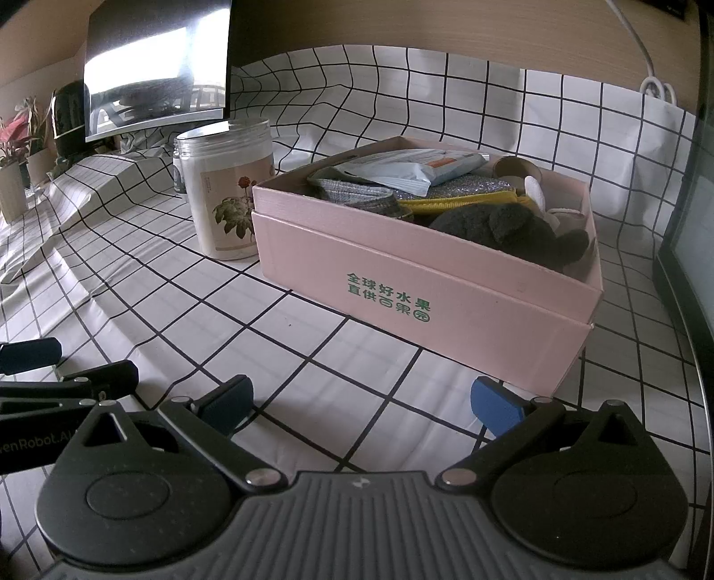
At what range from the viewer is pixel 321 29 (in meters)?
0.37

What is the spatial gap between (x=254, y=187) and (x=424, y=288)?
0.392 feet

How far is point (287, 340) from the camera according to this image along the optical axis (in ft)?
0.61

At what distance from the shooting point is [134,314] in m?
0.20

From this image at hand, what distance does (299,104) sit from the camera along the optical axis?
1.373 ft

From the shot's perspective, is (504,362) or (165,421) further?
(504,362)

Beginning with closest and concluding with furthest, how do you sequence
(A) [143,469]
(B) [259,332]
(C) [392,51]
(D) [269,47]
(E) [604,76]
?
1. (A) [143,469]
2. (B) [259,332]
3. (E) [604,76]
4. (C) [392,51]
5. (D) [269,47]

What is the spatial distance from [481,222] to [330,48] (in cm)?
36.6

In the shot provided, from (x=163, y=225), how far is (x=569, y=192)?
410 millimetres

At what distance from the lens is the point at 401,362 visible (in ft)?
0.57

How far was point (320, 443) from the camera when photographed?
13.6cm

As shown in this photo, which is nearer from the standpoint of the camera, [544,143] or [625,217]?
[625,217]

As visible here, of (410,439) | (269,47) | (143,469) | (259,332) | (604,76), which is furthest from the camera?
(269,47)

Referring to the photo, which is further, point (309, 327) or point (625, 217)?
point (625, 217)

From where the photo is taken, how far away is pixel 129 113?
0.50 m

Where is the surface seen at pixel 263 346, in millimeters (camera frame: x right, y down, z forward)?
(-53, 26, 181)

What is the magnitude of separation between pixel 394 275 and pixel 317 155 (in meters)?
0.29

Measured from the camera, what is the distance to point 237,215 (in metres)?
0.23

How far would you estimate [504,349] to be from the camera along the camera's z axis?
14.8 cm

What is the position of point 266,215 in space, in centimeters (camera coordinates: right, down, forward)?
(-5.7, -5.2, 19.6)

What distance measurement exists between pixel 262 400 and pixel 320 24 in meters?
0.50

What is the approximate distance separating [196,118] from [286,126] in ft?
0.47

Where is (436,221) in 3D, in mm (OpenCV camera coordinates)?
(40, -41, 166)
